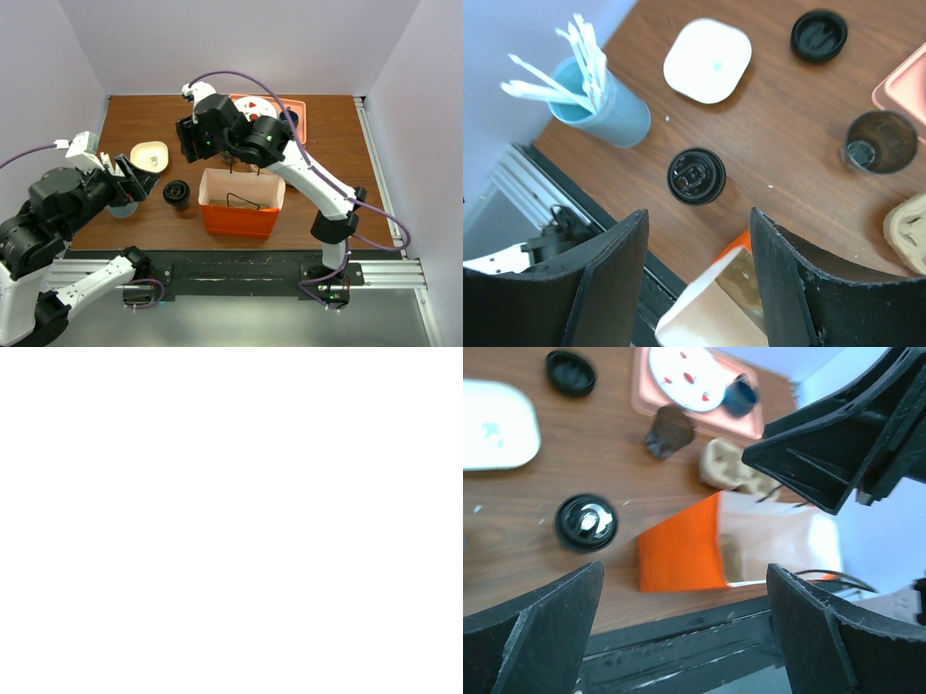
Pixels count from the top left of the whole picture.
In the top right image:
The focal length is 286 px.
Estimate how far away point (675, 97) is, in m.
0.554
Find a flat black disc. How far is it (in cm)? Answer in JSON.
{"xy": [820, 35], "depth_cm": 48.9}
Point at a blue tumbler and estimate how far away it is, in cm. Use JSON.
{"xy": [604, 108], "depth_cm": 41.6}
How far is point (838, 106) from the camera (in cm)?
48.6
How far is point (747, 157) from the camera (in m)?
0.510
